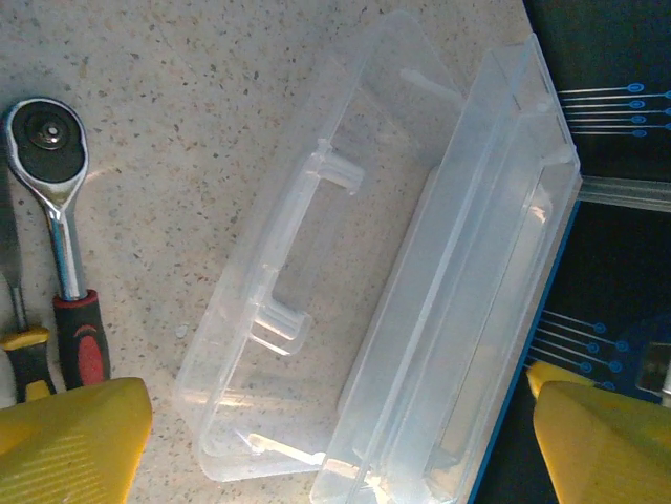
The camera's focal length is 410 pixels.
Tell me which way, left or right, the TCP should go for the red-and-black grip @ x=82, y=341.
left

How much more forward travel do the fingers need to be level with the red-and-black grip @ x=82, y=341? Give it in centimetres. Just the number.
7.3

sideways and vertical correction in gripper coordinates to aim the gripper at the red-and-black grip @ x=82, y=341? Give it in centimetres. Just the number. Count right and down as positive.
-11.6, 4.5

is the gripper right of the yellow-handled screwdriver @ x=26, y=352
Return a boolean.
true

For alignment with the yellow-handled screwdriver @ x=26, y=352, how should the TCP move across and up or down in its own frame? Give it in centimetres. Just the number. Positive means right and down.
-13.4, 4.4

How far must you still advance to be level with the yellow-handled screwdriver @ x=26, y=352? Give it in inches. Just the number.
2.5

